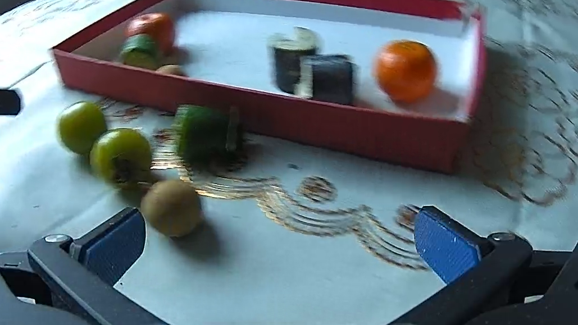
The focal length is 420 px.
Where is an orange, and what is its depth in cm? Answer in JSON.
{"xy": [404, 65], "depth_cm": 25.8}
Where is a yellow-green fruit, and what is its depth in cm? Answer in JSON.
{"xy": [170, 207], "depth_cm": 18.0}
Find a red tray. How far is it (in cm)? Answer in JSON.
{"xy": [226, 22], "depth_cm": 40.9}
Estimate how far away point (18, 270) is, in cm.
7.6
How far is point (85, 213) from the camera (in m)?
0.203
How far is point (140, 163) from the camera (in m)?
0.211
